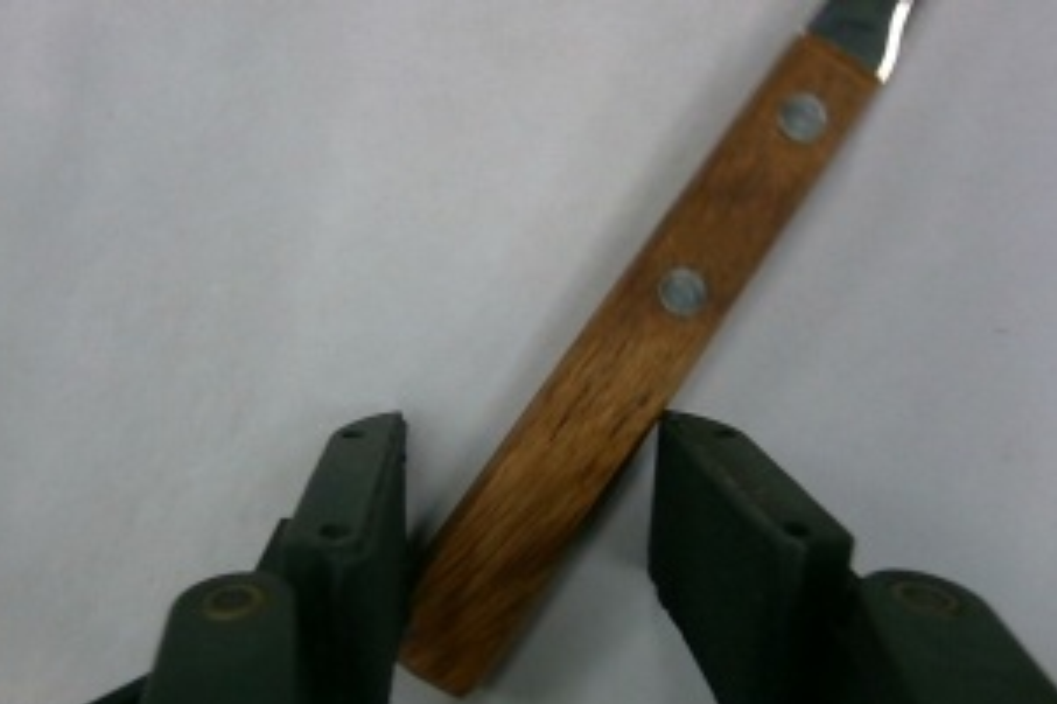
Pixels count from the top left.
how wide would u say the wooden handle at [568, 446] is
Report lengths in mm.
about 14 mm
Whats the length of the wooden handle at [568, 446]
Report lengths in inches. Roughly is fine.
about 4 in
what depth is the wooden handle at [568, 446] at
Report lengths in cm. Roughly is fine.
about 10 cm
